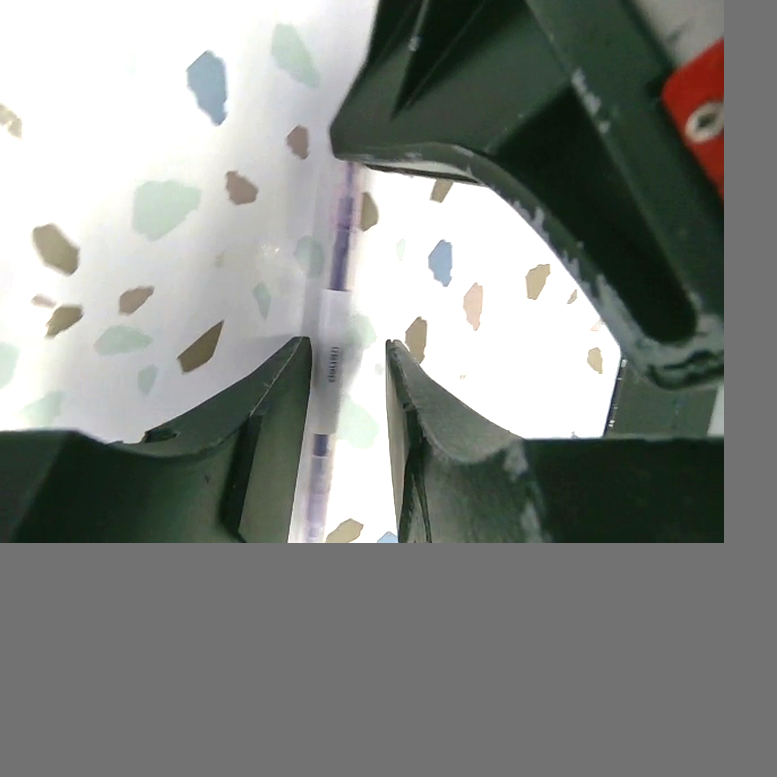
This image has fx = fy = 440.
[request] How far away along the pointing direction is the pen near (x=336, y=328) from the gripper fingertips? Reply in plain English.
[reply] The pen near (x=336, y=328): 11 millimeters.
